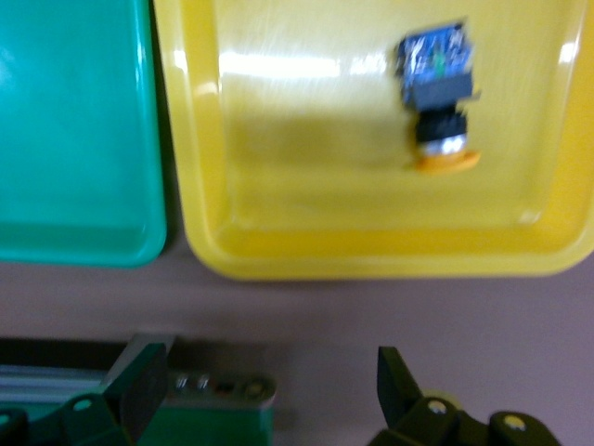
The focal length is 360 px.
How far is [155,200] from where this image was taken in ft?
0.749

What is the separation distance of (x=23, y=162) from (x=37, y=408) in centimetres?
16.1

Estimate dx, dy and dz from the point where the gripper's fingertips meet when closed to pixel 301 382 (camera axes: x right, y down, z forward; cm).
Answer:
(1.2, 7.2, 13.6)

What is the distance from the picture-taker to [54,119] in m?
0.234

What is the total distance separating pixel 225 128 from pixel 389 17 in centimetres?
12.0

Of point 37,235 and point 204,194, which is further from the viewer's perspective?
point 37,235

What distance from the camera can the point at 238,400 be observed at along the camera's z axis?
225 mm

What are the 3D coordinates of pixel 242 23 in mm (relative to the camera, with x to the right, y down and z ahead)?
(-34, -120, 213)

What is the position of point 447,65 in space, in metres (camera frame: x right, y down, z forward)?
(0.081, -0.086, 0.193)

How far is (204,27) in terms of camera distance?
0.206m

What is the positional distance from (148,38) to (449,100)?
6.76 inches

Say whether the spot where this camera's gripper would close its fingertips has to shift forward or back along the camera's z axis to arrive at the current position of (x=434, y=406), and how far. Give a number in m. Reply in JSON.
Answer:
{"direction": "back", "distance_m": 0.060}

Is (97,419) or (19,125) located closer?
(97,419)

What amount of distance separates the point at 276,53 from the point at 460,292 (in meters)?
0.213

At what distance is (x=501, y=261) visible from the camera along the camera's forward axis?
0.234 m

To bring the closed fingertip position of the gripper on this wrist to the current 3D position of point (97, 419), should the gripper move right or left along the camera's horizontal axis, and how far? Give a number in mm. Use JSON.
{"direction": "left", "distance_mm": 46}

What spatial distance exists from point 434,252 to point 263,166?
0.417 feet

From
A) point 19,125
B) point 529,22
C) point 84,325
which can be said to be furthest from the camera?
point 84,325

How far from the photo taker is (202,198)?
0.729ft

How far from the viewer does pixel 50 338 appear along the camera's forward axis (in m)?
0.292

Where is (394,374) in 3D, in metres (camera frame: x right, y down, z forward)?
(0.033, 0.052, 0.123)

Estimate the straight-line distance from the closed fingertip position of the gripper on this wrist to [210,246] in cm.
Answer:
9.4

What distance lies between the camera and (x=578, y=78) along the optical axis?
216 millimetres

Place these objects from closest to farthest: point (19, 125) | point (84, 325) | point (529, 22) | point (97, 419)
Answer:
1. point (97, 419)
2. point (529, 22)
3. point (19, 125)
4. point (84, 325)

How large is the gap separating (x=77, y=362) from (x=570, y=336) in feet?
1.248

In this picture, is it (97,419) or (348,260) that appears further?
(348,260)

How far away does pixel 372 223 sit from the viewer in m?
0.252
